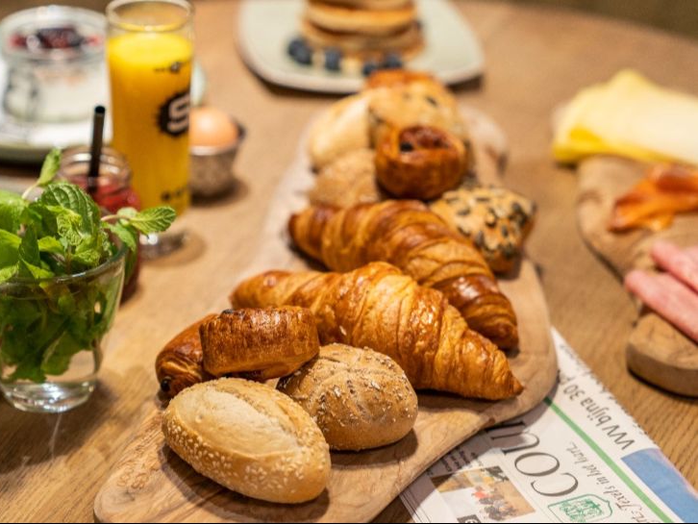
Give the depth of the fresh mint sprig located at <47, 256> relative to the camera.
That's 88.7 cm.
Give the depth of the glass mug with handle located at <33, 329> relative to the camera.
That's 89.7 cm.
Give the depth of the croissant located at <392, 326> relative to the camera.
That's 91.9 cm.
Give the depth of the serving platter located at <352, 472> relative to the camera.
That's 86.5 cm.
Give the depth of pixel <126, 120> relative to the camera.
That's 111.0 cm.
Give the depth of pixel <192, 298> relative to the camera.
That's 108.8 cm.
